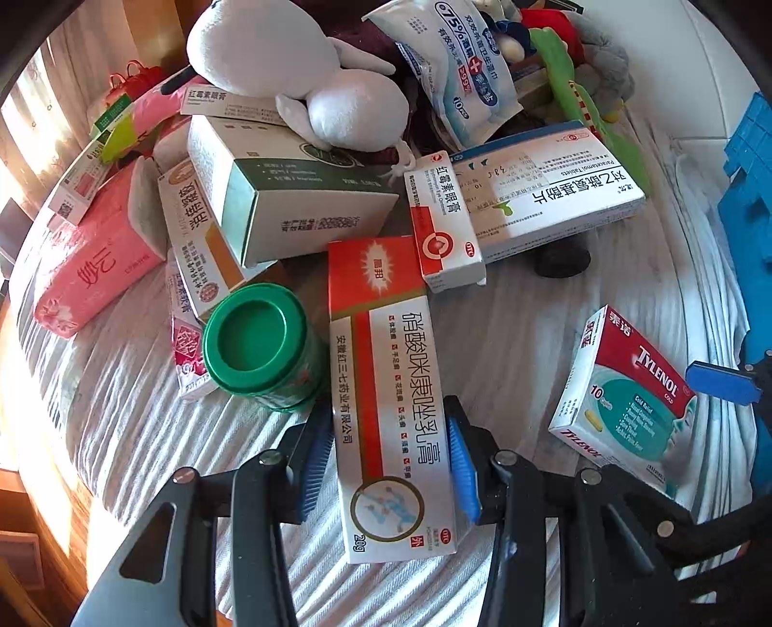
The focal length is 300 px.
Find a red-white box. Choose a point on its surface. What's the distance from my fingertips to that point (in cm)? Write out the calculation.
Where the fingertips would meet: pixel (384, 403), depth ≈ 13.1 cm
Red-white box: pixel (386, 386), depth ≈ 10.8 cm
Forward = object depth − fingertip depth = 10.8 − 13.1 = -2.3 cm
Right of the fingertips ≈ 0.1 cm
Down from the fingertips ≈ -1.3 cm
Total distance = √(forward² + right² + down²) = √((-2.3)² + 0.1² + (-1.3)²) = 2.6 cm
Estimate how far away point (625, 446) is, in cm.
9.0
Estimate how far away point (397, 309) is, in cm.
11.8
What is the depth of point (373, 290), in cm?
12.0
